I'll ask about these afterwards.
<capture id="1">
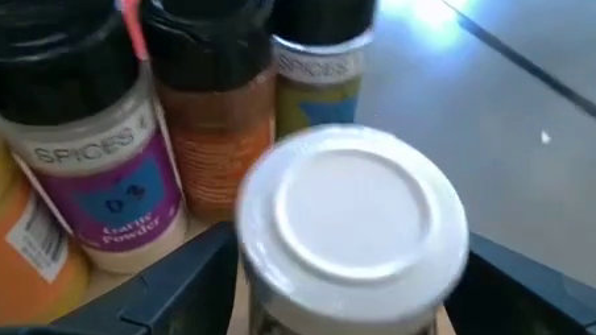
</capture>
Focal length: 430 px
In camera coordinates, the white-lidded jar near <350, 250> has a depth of 76 mm.
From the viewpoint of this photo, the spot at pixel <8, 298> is 144 mm away.
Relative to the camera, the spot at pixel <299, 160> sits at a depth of 87 mm.
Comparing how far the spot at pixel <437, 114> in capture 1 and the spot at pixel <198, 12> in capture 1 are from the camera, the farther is the spot at pixel <437, 114> in capture 1.
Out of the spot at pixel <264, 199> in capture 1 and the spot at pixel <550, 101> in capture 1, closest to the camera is the spot at pixel <264, 199> in capture 1.
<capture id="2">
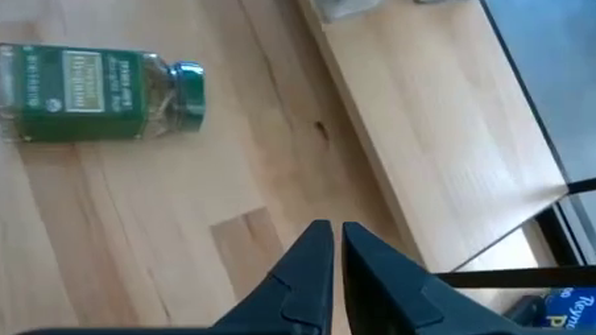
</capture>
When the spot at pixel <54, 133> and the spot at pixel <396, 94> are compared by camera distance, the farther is the spot at pixel <396, 94>.
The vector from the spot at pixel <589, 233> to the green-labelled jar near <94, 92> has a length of 2169 mm.
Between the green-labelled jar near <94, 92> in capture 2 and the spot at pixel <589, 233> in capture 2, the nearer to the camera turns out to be the green-labelled jar near <94, 92> in capture 2.
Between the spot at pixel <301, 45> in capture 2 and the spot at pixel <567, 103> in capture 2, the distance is 2114 mm.
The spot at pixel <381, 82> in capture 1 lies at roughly 1622 mm from the camera.
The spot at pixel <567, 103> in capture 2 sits 2023 mm from the camera.
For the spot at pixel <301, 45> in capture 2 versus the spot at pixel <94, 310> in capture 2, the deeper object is the spot at pixel <301, 45> in capture 2.
